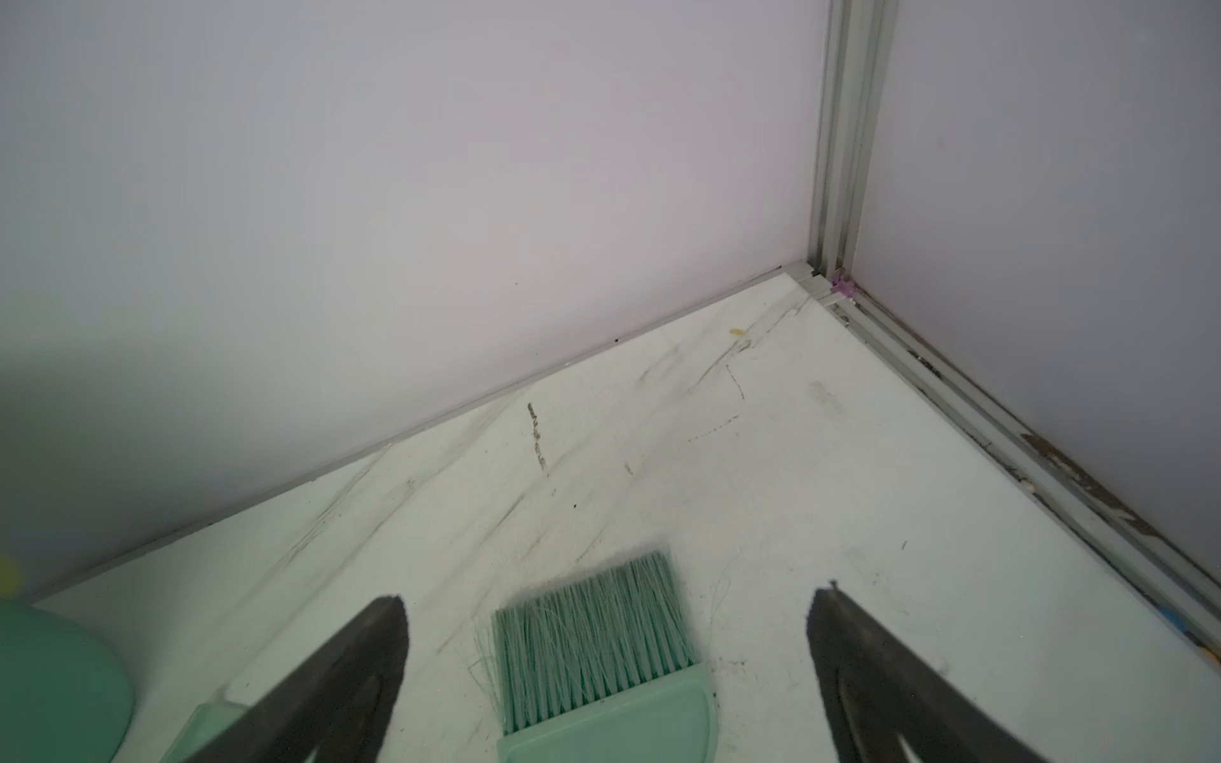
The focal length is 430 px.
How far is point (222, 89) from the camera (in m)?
0.247
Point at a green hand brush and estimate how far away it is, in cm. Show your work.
Position in the image: (604, 681)
Endpoints: (495, 666), (696, 656)
Size in pixels = sqrt((696 - 495)^2 + (666 - 656)^2) = 201 px
Real size ≈ 12.1 cm
Depth = focal length * real size / size in pixels = 430 * 12.1 / 201 = 25.9 cm
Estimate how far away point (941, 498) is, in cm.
26.3
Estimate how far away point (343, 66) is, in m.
0.256
